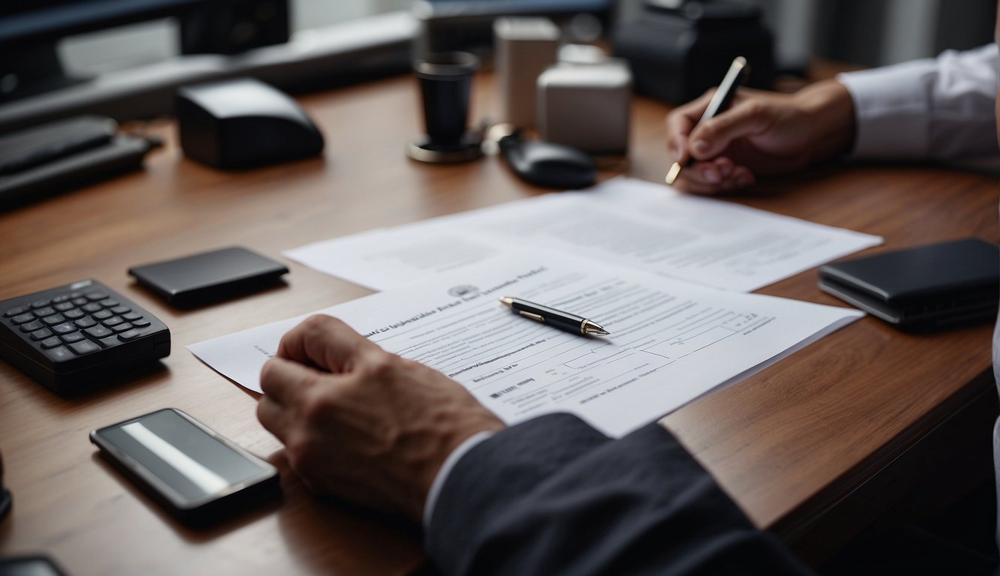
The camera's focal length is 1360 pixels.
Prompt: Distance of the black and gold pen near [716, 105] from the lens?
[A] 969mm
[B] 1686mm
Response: A

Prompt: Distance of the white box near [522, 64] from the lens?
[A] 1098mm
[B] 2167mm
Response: A

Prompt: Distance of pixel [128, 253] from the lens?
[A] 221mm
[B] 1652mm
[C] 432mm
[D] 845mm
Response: D

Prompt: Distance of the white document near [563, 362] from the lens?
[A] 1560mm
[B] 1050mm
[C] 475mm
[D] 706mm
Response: D

